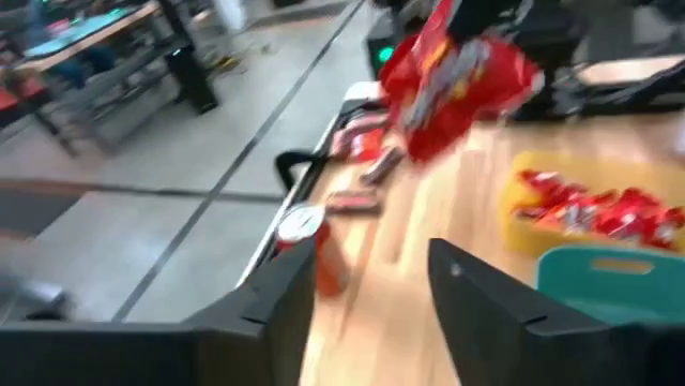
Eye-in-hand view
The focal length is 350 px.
(1) I want to point straight at the red candy packet at <515, 74>. In my camera view, up or down? Format: JSON
Solution: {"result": "up"}
(2) How far are the pincers' tips from the red can? Report lengths in inches. Format: JSON
Solution: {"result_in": 11.4}
(3) what's the side-to-side gap from the fingers to the red candy packet at <515, 74>
Report lengths in inches. Format: JSON Count right as positive.
Solution: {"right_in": 3.8}
